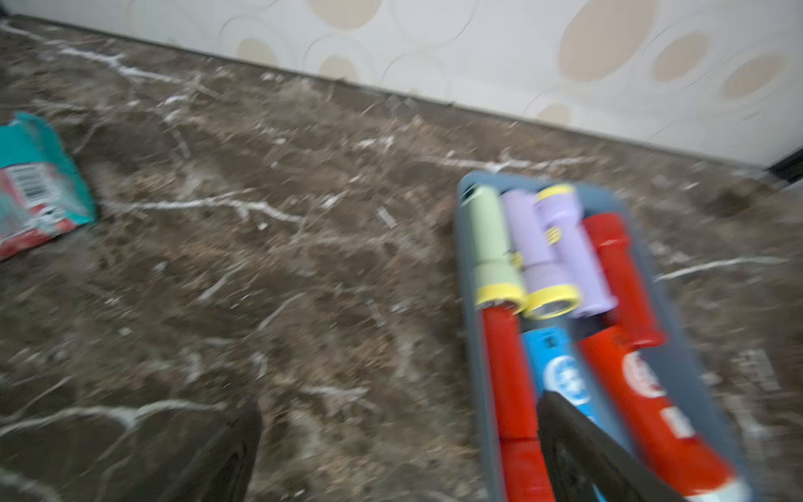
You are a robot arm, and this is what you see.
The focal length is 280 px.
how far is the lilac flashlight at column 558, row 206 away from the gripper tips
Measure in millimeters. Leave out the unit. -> 262
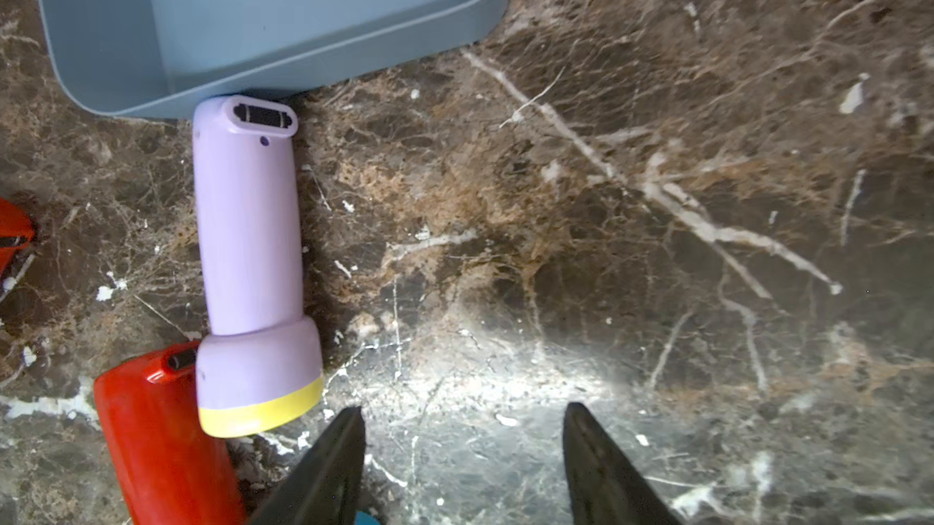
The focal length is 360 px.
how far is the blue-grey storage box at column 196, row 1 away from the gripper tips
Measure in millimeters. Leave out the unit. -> 212
